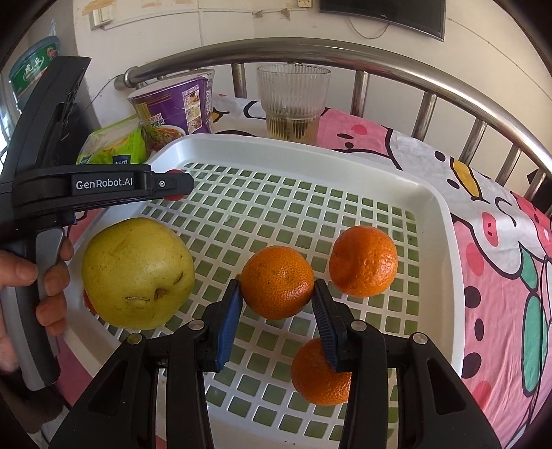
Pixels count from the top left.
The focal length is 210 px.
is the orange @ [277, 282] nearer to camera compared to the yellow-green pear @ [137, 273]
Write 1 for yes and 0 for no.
0
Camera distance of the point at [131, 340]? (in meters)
0.062 meters or so.
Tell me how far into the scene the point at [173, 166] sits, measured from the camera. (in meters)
Estimated at 0.227 meters.
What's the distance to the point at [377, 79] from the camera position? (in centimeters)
Close to 35.4 centimeters.
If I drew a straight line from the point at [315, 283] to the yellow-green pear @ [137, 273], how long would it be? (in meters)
Around 0.092 meters.
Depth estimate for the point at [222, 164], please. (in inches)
Its depth is about 9.0 inches.
